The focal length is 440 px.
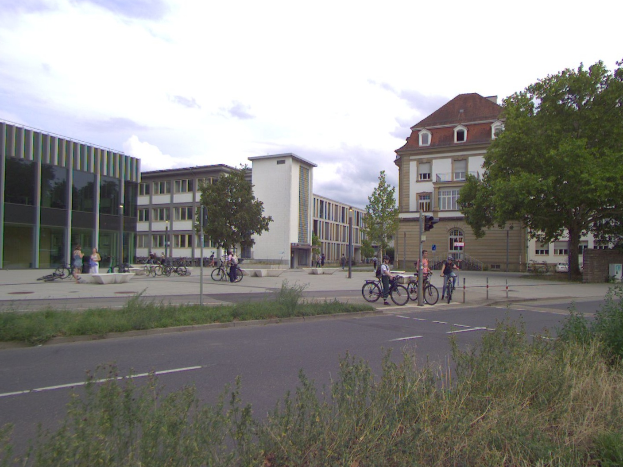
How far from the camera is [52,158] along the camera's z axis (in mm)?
34576

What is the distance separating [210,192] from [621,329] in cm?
1970

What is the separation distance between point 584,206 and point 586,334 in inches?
1380

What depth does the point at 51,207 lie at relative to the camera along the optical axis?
3452 cm

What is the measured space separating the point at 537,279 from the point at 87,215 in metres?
35.4

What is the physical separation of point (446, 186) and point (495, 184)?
21.1 m

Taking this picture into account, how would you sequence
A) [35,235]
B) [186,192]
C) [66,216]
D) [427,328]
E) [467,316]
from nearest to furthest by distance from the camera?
[427,328]
[467,316]
[35,235]
[66,216]
[186,192]

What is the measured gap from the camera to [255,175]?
53187 mm

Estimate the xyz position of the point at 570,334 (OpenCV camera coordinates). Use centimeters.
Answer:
(318, 120, 524)

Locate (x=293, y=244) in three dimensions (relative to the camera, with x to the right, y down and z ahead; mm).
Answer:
(-2113, 1309, 52944)

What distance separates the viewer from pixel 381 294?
598 inches

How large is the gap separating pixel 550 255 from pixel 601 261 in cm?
3099

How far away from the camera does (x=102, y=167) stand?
1516 inches

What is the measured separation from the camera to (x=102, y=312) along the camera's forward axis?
960cm

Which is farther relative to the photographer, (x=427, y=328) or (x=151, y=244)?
(x=151, y=244)

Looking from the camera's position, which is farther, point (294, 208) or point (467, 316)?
point (294, 208)

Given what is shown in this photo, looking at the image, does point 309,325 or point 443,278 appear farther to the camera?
point 443,278

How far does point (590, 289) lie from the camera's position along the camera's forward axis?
22.5 m

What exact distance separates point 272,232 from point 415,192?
19.4 m

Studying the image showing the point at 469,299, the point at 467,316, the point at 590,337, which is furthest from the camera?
the point at 469,299

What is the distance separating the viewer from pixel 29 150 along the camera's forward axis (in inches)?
1301

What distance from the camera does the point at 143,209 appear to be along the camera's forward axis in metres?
59.1

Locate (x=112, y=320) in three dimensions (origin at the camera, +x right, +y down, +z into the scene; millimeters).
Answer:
(-4068, 1715, 8961)
